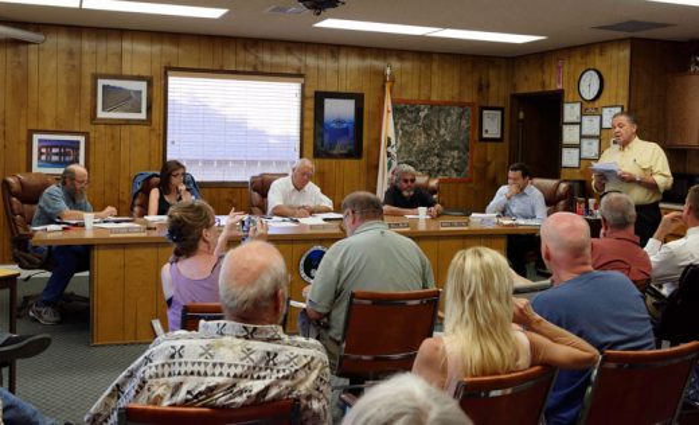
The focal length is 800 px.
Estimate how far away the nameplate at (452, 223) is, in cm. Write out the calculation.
Edges: (439, 224), (468, 224)
Actual size ≈ 22.0 cm
Size in the image = 468 - 439 = 29 px
Distance from the camera = focal length × actual size / size in the image = 800 × 22.0 / 29 = 606.9 cm
